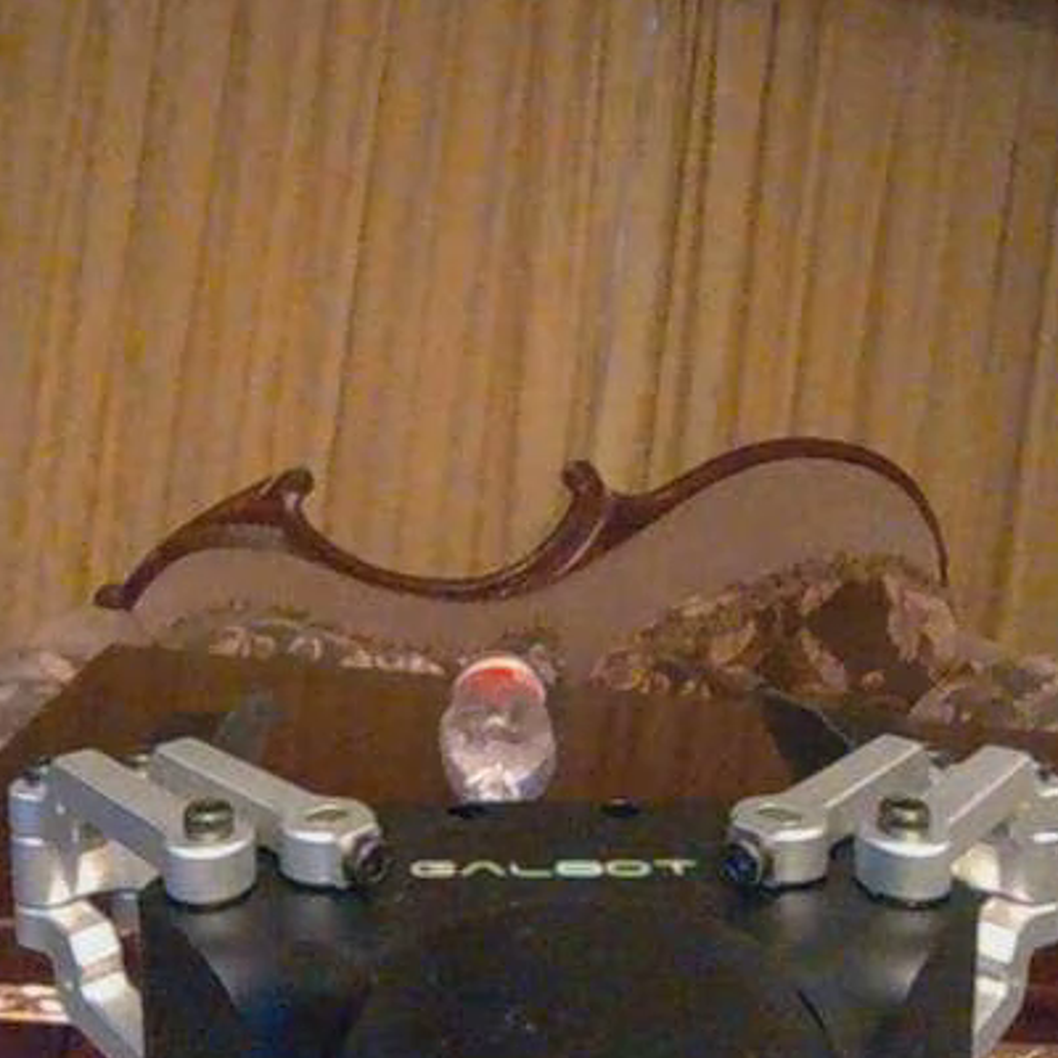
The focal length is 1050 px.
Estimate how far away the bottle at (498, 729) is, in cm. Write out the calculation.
Real span ≈ 6.5 cm
Edge pixels: (441, 741), (550, 720)
Apparent span = √((550 - 441)² + (741 - 720)²) = 111 px
Distance = focal length · real span / apparent span = 1050 · 6.5 / 111 = 61.5 cm
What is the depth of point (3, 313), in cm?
240.9
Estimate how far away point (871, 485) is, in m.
2.135
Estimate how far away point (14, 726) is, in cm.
122.4
